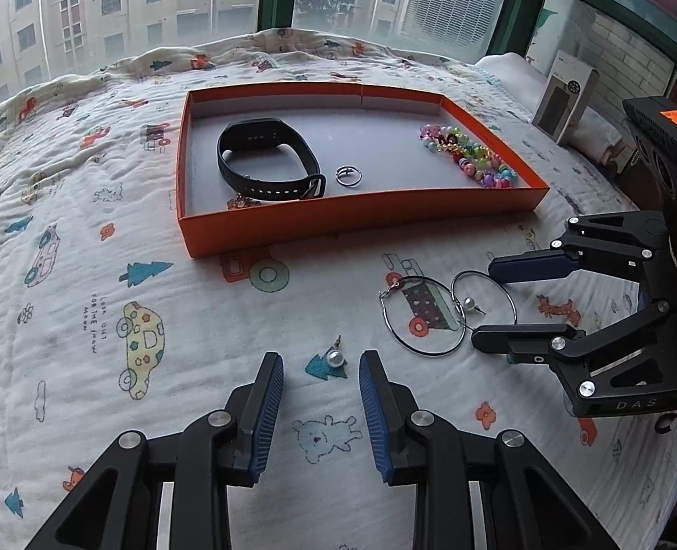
Input: How much distance separates the camera from the spot at (133, 140), in millimeters? Digits only.
Output: 217
Input: Which one's nearer, the spot at (524, 194) or the spot at (304, 427)?
Output: spot at (304, 427)
Input: Estimate the extra distance from the camera to the spot at (210, 173) compared with the spot at (82, 283). (in millimeters) Digits only.
Output: 67
Input: For the log: distance between the spot at (82, 283) and the spot at (499, 409), in millimeters? Digits only.
Output: 240
Input: The spot at (499, 409) vs the spot at (502, 172), which is nearer the lens?
Output: spot at (499, 409)
Input: Checking: how far is the spot at (524, 194) from the spot at (133, 140), in millimeters? Digits only.
Output: 348
Input: How far does the spot at (210, 173) sit from the spot at (502, 172), in millimeters? Digits only.
Output: 267
